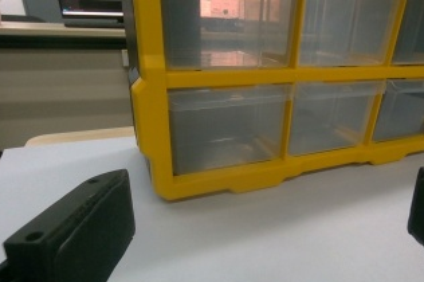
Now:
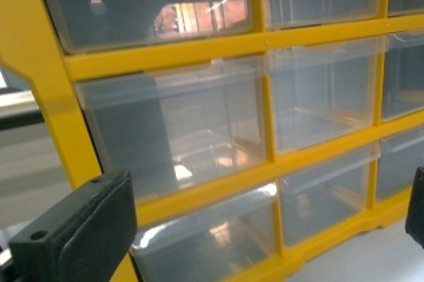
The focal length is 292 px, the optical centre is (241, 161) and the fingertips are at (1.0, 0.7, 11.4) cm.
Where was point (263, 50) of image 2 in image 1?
out of view
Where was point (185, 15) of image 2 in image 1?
out of view
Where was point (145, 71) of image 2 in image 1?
out of view
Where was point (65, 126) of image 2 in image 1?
out of view
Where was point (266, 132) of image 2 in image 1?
[293, 44]
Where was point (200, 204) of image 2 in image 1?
[227, 85]
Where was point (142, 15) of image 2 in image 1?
out of view
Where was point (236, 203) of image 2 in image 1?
[257, 92]
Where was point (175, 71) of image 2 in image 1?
out of view
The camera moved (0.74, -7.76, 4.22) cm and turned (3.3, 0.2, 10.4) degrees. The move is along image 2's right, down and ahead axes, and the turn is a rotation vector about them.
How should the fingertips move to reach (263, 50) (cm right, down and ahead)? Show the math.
Same point in image 1: out of view, so can't triangulate
Depth ~ 19.4 cm
Right of the camera = (x - centre x) * depth / focal length = (263 - 241) * 19.4 / 292 = 1.5 cm
Down from the camera = (y - centre y) * depth / focal length = (50 - 161) * 19.4 / 292 = -7.4 cm
Offset = (right, down, depth) - fingertips = (1.5, -7.4, 19.4) - (1.0, 0.7, 11.4) = (0.5, -8.1, 8.0) cm
Between the fingers? no
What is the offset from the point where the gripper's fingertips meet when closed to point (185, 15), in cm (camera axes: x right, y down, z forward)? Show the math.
Same point in image 1: out of view, so can't triangulate
Depth ~ 17.1 cm
Right of the camera = (x - centre x) * depth / focal length = (185 - 241) * 17.1 / 292 = -3.3 cm
Down from the camera = (y - centre y) * depth / focal length = (15 - 161) * 17.1 / 292 = -8.6 cm
Offset = (right, down, depth) - fingertips = (-3.3, -8.6, 17.1) - (1.0, 0.7, 11.4) = (-4.3, -9.3, 5.7) cm
Between the fingers? no
